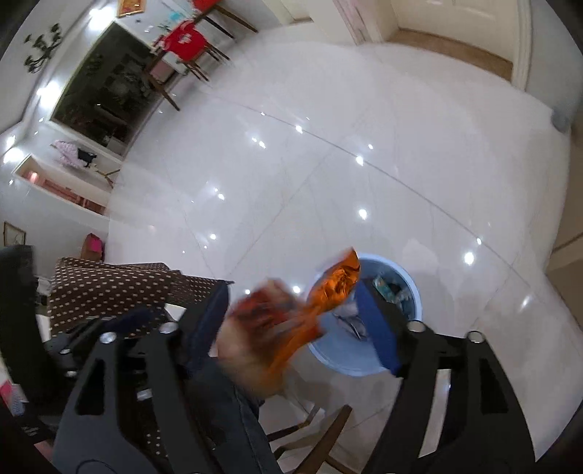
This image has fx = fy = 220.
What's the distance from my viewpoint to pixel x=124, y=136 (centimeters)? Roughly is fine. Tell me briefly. From the lens, pixel x=124, y=136 is about 370 centimeters away.
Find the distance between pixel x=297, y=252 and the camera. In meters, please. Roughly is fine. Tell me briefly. The estimated depth of pixel x=297, y=252 from the camera is 0.80 meters.
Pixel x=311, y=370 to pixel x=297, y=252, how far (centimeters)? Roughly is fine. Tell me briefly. The distance separating pixel x=311, y=370 and pixel x=297, y=252 is roughly 42 centimeters.
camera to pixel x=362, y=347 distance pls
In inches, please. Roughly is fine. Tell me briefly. From the viewpoint of this photo, pixel x=362, y=347 is 20 inches away.
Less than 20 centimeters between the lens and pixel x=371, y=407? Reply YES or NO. NO
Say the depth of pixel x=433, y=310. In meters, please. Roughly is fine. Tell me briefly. The range from the camera to pixel x=433, y=310 is 0.51 meters.
